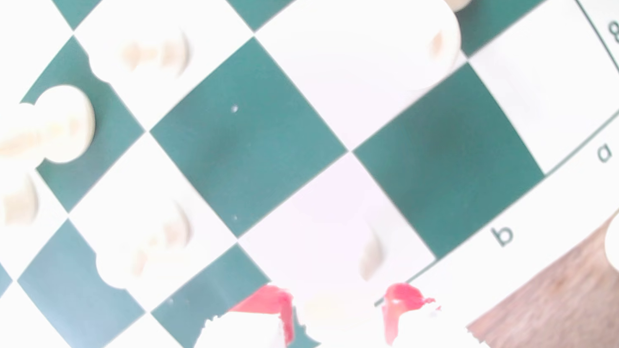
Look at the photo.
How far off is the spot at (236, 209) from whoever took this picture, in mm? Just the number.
134
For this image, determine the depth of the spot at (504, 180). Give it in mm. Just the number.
128
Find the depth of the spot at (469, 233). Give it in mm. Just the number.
131
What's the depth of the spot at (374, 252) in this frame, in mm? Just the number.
131
